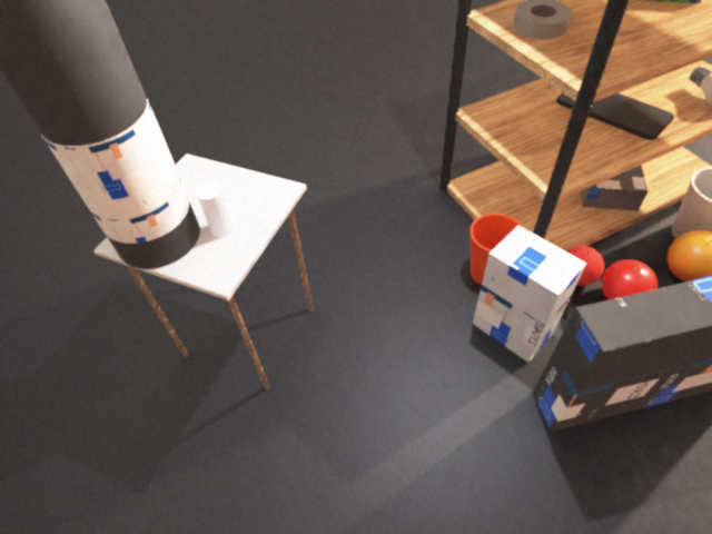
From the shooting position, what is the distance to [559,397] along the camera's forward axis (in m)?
0.594

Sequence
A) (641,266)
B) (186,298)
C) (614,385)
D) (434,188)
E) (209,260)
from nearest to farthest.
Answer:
(209,260) < (614,385) < (641,266) < (186,298) < (434,188)

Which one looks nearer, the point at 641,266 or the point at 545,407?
the point at 545,407

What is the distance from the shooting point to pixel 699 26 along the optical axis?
629mm

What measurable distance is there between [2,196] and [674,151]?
4.163ft

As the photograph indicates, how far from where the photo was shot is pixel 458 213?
0.884m

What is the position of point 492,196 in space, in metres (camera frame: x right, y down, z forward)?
(0.238, -0.124, 0.888)

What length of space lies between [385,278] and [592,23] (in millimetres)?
443

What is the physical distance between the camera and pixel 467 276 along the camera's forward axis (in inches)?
31.37

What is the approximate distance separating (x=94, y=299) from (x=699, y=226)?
0.945 meters

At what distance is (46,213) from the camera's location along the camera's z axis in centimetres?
93.8

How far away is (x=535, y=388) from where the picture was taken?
0.655 metres

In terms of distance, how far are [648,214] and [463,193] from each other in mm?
306

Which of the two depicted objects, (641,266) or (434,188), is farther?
(434,188)

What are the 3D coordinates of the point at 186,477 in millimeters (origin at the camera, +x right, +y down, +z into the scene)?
(-209, 259, 624)

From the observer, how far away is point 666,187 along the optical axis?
2.888ft

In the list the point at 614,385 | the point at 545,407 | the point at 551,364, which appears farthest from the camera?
the point at 545,407

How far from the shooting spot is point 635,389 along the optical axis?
0.587 meters

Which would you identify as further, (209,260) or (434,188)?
(434,188)

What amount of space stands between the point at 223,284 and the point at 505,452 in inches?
15.70

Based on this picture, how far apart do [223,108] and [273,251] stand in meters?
0.452

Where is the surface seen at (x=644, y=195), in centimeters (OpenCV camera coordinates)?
(46.6, -11.6, 82.0)

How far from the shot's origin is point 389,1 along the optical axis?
140.8 cm
